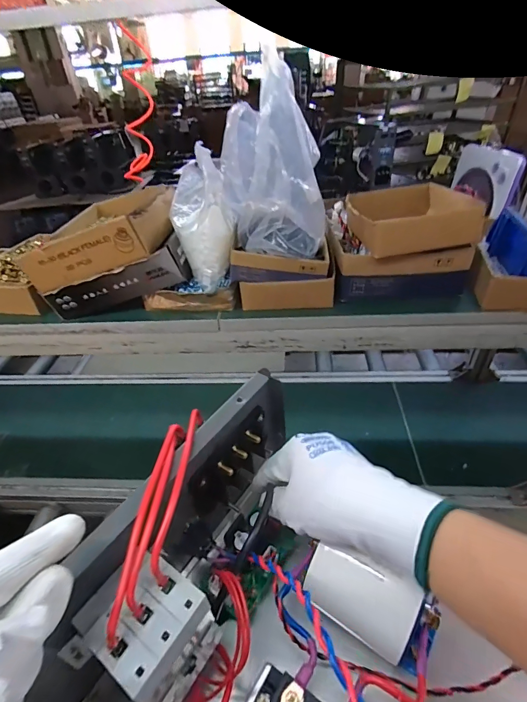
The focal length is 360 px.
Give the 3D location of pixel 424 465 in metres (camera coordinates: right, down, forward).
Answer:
(0.337, 0.239, 0.762)

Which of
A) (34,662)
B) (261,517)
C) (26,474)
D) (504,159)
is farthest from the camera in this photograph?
(504,159)

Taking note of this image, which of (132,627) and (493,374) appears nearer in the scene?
(132,627)

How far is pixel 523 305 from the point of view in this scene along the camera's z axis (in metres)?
0.46

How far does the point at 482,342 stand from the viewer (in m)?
0.50

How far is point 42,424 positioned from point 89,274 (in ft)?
2.35

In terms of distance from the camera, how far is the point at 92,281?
0.49 metres

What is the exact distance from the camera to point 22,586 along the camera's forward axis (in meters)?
0.15

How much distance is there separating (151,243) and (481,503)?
29.18 inches

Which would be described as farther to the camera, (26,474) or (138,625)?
(26,474)

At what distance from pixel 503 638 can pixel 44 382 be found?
1.21 m

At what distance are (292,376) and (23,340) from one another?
0.63 metres

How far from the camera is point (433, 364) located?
105.3cm

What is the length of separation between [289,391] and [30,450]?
64.7cm

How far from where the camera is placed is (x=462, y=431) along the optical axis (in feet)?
2.89

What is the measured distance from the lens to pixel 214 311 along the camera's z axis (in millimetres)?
524

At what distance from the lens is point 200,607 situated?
0.672 ft

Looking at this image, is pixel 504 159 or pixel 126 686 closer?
pixel 126 686

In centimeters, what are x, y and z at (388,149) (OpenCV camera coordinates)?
(57.2, -91.6, 166.2)

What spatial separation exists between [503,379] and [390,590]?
883mm

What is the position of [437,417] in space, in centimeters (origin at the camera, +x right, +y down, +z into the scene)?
(47.8, 18.3, 100.3)

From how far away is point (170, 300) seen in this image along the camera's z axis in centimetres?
52.1

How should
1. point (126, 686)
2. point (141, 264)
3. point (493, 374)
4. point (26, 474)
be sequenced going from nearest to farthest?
point (126, 686)
point (141, 264)
point (26, 474)
point (493, 374)
